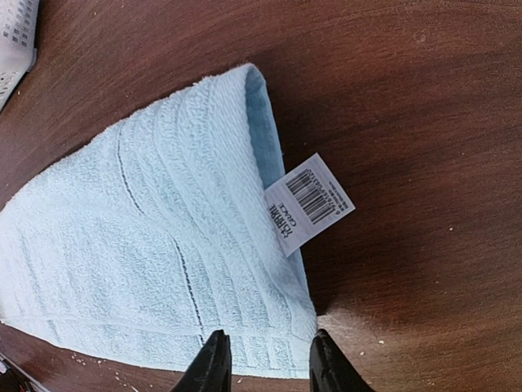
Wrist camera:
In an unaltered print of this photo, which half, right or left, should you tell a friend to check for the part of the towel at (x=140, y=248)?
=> left
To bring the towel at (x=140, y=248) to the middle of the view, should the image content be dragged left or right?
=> right
